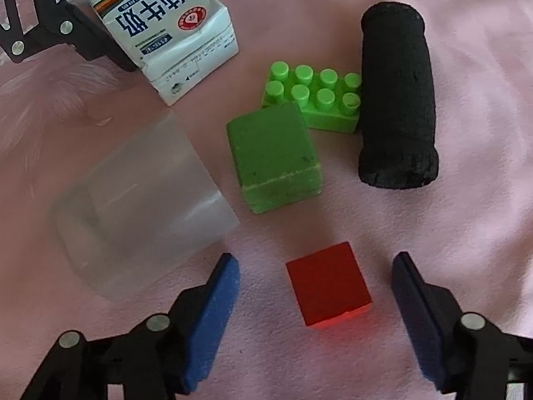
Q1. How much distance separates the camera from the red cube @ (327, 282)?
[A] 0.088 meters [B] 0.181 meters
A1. [A] 0.088 meters

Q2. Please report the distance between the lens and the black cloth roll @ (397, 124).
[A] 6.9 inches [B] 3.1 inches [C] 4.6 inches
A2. [C] 4.6 inches

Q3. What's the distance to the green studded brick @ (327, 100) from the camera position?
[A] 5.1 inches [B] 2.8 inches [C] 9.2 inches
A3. [A] 5.1 inches

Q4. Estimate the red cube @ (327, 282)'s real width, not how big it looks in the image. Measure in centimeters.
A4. 2.0 centimeters

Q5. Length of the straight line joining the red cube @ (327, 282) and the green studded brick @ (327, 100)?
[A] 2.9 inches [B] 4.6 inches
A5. [A] 2.9 inches

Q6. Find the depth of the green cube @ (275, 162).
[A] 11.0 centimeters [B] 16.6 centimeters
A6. [A] 11.0 centimeters

